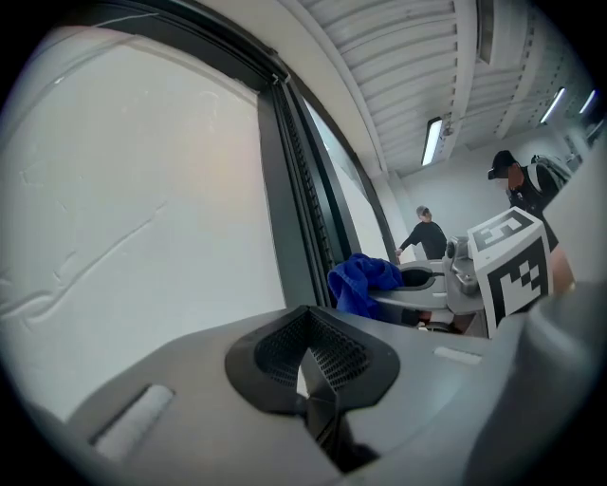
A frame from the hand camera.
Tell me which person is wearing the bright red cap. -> Nobody is wearing a bright red cap; the person on the right has a black one.
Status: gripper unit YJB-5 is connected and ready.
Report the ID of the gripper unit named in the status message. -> YJB-5
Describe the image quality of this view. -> The view is a bit soft, with strong fisheye distortion and dark corners.
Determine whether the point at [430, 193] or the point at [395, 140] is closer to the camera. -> The point at [395, 140].
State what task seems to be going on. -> It looks like a window or glass panel is being wiped.
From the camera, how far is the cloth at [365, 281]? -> About 0.122 meters.
